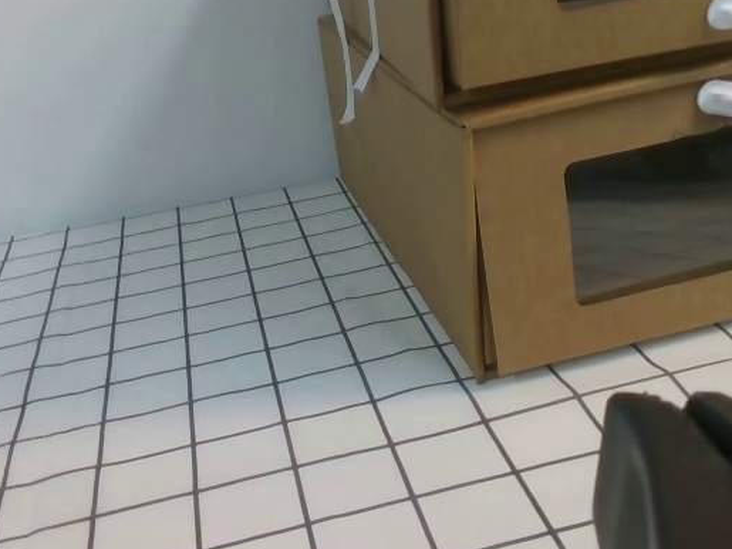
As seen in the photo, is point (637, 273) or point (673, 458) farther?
point (637, 273)

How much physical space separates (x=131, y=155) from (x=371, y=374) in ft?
1.255

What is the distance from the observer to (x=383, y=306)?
565mm

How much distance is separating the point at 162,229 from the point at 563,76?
16.84 inches

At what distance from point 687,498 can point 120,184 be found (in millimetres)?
744

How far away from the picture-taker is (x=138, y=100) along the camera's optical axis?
29.45 inches

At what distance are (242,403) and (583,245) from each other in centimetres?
20.6

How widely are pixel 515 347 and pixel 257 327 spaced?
185mm

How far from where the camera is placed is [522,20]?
39.8cm

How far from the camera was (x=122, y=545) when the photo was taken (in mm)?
398

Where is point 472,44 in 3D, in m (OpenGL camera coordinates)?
(0.049, 0.106, -0.399)

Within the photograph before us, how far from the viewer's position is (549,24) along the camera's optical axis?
401 mm

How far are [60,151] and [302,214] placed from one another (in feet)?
0.731

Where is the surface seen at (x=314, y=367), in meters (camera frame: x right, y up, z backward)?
(-0.030, -0.055, -0.510)

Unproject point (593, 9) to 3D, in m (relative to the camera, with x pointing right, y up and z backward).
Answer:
(0.104, 0.122, -0.402)

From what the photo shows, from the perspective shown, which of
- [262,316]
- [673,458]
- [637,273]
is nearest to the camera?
[673,458]

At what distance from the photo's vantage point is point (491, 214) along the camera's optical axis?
42.7cm

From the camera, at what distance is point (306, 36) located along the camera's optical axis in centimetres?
74.4

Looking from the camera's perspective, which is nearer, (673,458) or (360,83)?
(673,458)

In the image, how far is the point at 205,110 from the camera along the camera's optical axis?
2.494 feet

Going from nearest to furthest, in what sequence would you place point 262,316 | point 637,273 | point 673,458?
point 673,458 < point 637,273 < point 262,316

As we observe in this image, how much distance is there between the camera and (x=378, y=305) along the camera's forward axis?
0.568 meters

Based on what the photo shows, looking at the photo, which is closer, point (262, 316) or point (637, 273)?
point (637, 273)
